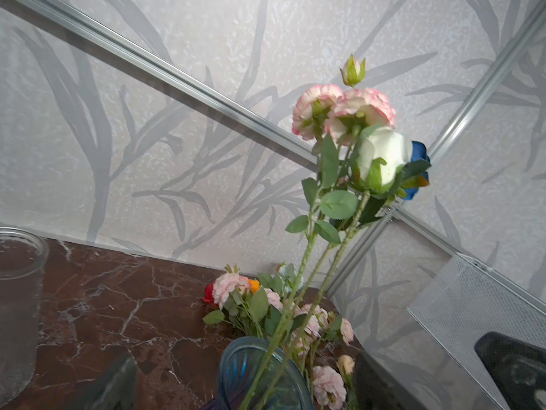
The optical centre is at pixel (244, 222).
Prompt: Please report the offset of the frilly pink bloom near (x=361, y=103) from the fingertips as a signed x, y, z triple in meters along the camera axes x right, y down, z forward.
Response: [0.131, -0.176, 0.186]

